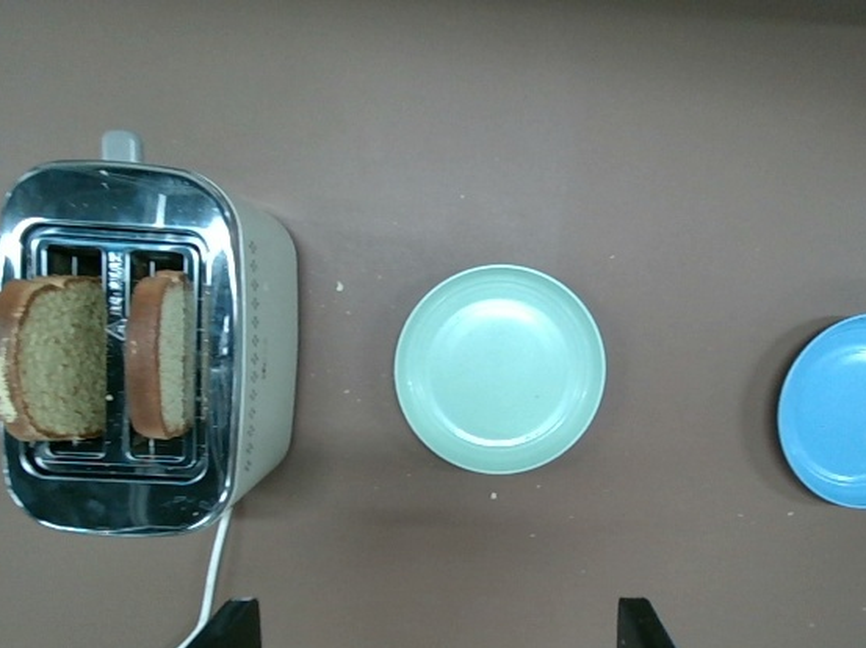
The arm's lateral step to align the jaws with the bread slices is 25.6 centimetres to the left.
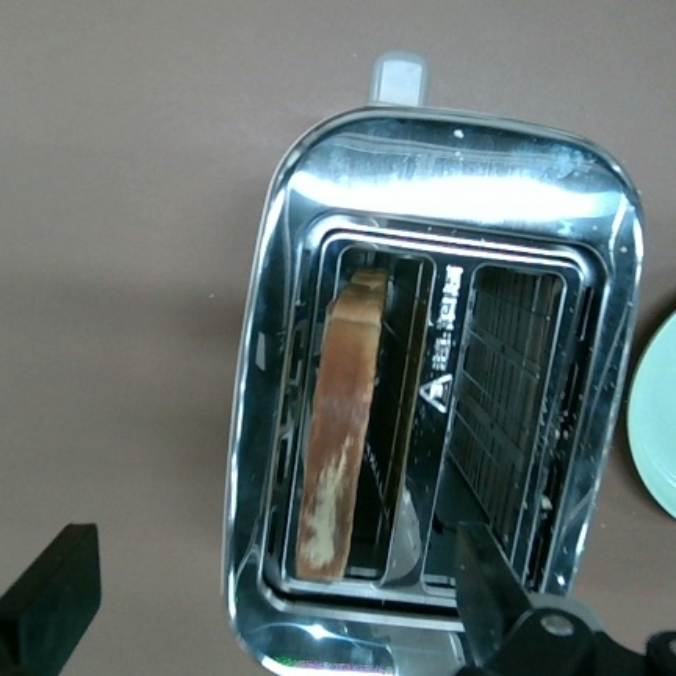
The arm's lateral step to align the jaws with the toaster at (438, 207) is 5.6 centimetres to the right.
